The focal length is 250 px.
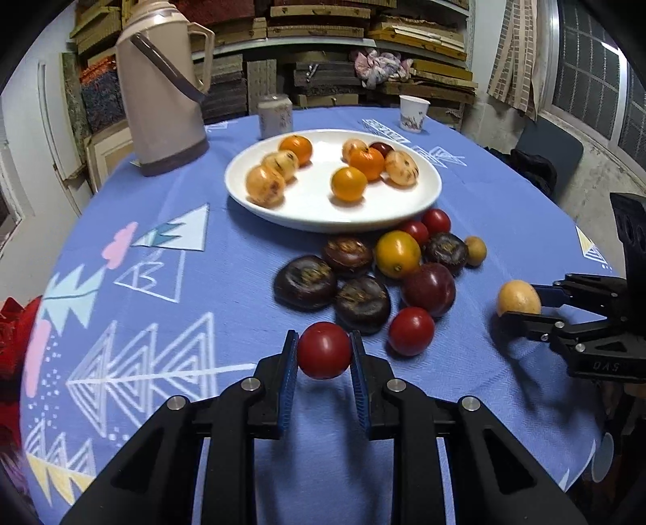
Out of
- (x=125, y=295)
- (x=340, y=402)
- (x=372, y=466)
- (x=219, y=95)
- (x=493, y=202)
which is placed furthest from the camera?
(x=219, y=95)

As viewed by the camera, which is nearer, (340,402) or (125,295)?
(340,402)

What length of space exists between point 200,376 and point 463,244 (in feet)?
0.794

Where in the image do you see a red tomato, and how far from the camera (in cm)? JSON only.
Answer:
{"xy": [324, 349], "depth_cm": 10.5}

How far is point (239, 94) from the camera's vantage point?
104.0cm

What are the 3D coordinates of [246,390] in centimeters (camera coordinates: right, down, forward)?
(-2.6, 3.9, 7.5)

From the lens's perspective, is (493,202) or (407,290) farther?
(493,202)

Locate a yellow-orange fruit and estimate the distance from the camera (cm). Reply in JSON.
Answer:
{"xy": [398, 255], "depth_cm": 18.1}

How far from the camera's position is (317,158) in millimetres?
338

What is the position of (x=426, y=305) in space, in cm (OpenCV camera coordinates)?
(6.8, 2.0, 15.5)

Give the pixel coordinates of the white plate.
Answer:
[250, 202]

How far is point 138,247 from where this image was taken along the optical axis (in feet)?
0.755

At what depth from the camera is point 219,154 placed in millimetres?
398

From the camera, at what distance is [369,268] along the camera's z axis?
0.200m

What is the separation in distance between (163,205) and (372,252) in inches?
11.39

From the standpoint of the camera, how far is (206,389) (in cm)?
13.9

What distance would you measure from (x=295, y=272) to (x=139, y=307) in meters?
0.150

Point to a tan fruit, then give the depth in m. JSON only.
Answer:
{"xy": [518, 298], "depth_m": 0.141}

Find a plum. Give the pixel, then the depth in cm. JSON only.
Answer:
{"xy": [429, 289], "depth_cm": 15.3}

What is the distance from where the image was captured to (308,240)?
23.3 cm

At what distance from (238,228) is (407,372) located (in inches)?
8.18

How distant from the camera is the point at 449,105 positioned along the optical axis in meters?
1.237

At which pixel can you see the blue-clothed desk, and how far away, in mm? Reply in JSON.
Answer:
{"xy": [162, 315], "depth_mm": 175}
